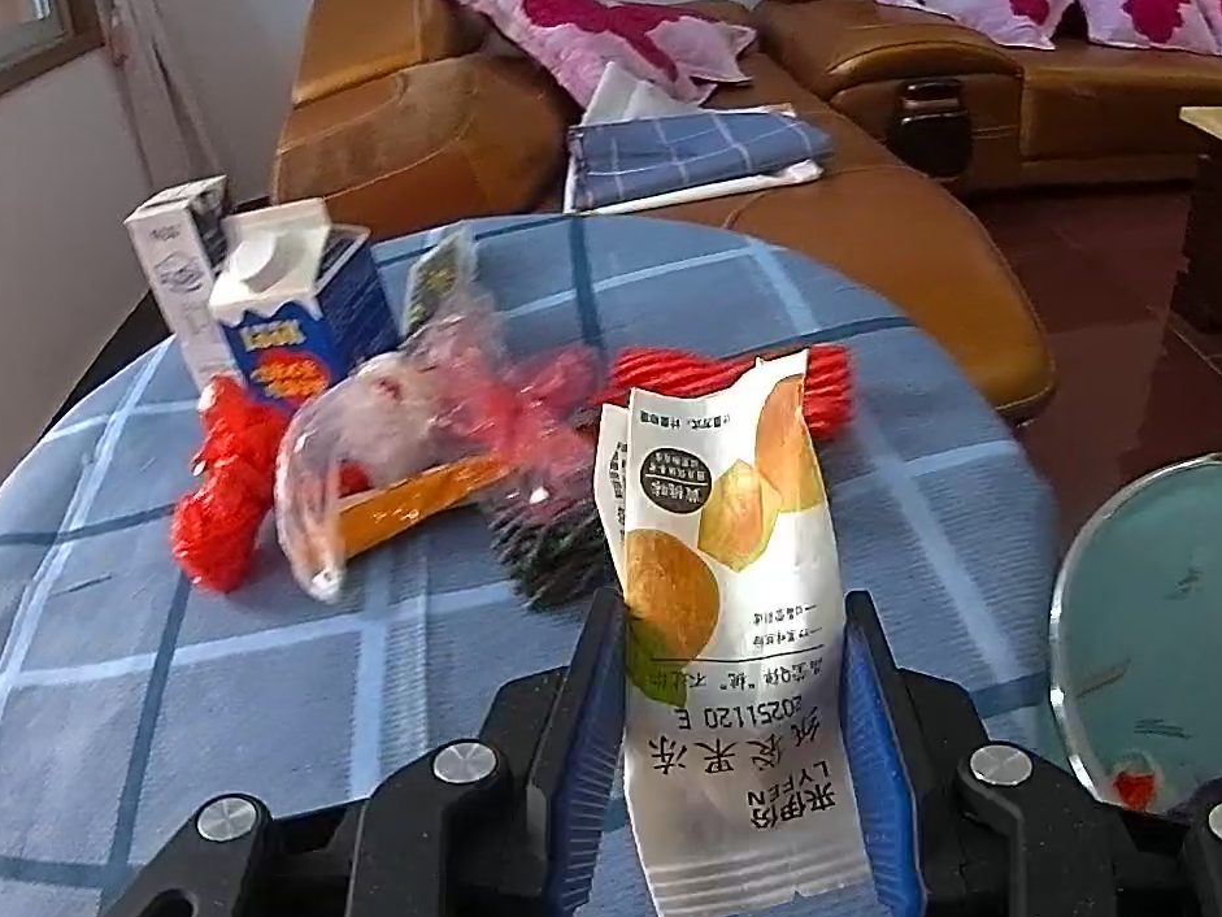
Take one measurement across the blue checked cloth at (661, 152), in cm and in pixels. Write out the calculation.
Physical span ≈ 34.7 cm
Edges: (574, 171), (804, 123)
Span in pixels = √((804 - 574)² + (171 - 123)²) = 235 px
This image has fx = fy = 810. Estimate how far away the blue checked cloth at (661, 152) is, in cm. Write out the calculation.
Distance from the camera = focal length · physical span / span in pixels = 810 · 34.7 / 235 = 119.6 cm
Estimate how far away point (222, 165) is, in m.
2.193
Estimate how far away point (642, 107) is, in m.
1.301
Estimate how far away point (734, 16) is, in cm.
210.9
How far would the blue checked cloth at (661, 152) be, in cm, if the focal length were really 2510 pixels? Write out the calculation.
Distance from the camera = focal length · physical span / span in pixels = 2510 · 34.7 / 235 = 370.6 cm
